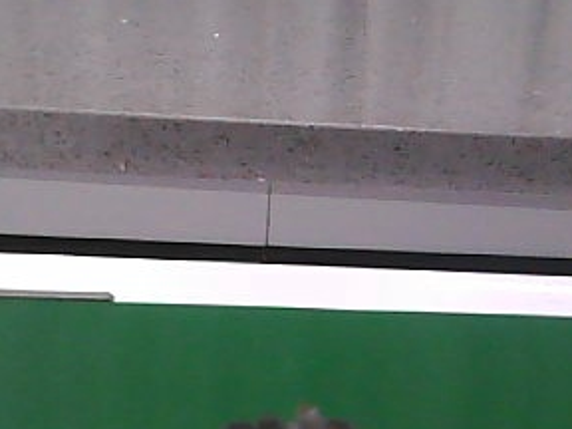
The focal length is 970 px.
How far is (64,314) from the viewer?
41.8 cm

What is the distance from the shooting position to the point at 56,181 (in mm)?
598

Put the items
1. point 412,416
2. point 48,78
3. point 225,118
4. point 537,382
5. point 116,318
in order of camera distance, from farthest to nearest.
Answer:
point 48,78, point 225,118, point 116,318, point 537,382, point 412,416

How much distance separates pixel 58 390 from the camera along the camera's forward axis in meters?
0.368

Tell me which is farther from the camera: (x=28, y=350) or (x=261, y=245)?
(x=261, y=245)

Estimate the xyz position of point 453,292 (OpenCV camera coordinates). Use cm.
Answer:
(10.4, 4.9, 59.9)

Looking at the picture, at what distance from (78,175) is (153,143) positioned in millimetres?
52

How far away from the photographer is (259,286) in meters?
0.592

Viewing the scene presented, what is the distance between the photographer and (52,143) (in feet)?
1.897

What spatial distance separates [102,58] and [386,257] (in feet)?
0.764

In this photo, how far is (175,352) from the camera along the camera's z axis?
396 mm

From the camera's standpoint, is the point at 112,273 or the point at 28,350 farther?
the point at 112,273

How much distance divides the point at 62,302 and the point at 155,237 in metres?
0.193

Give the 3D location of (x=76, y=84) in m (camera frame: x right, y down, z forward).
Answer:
(-0.129, -0.080, 0.607)

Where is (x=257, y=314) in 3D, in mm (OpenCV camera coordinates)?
(-13, 44, 428)

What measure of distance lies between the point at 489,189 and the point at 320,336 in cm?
21.9

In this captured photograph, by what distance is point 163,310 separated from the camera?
427 millimetres

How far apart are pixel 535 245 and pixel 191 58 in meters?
0.263

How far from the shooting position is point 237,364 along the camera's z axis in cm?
39.2

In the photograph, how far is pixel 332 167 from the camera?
1.921 feet

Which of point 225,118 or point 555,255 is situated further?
point 555,255

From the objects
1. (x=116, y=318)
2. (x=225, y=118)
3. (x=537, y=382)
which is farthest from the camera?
(x=225, y=118)

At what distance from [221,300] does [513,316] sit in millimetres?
195
